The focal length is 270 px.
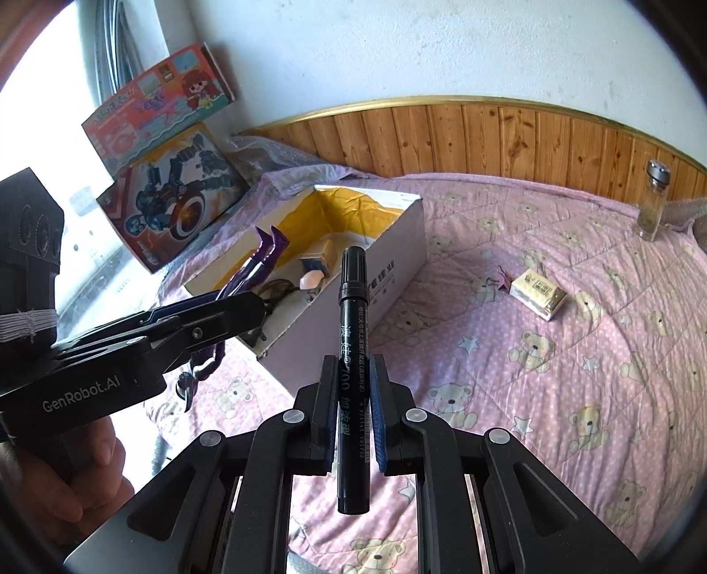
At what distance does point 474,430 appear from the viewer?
9.43 inches

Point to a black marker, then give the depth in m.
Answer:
(351, 353), 0.118 m

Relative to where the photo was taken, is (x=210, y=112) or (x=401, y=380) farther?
(x=210, y=112)

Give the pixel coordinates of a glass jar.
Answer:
[651, 207]

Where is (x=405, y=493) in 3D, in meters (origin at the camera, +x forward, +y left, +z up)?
(0.210, -0.055, -0.197)

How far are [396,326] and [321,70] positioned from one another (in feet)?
2.356

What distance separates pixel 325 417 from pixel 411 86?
72.7cm

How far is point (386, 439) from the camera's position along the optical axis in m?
0.072

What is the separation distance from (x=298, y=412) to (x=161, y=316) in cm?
11.3

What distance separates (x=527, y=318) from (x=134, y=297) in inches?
35.69

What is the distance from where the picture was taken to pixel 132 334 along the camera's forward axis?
0.255ft

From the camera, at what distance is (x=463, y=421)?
25.1 centimetres

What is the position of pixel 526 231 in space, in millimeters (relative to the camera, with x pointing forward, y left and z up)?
(441, -343, 119)

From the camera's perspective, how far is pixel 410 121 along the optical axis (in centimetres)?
59.3

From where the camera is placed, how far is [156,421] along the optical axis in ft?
1.068

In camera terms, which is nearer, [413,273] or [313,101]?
[413,273]

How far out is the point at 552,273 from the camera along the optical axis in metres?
0.356

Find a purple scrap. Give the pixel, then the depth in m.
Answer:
(504, 277), 0.358 m

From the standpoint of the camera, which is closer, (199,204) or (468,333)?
(468,333)

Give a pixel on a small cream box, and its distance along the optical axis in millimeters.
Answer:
(539,296), 305 millimeters

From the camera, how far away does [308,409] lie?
0.279ft
